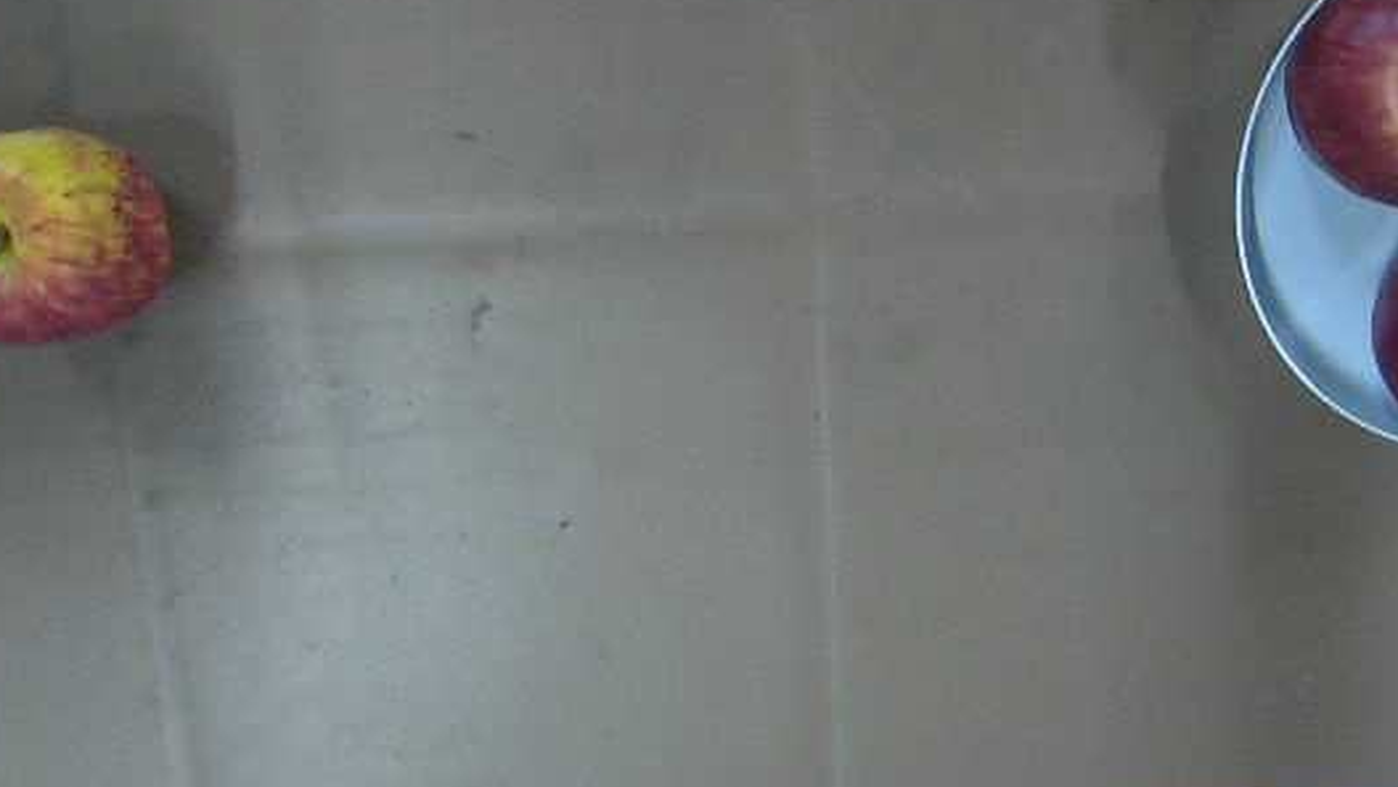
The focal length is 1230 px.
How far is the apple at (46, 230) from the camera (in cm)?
37.1
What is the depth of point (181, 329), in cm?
42.9
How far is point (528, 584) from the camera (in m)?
0.45
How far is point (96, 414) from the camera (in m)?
0.43
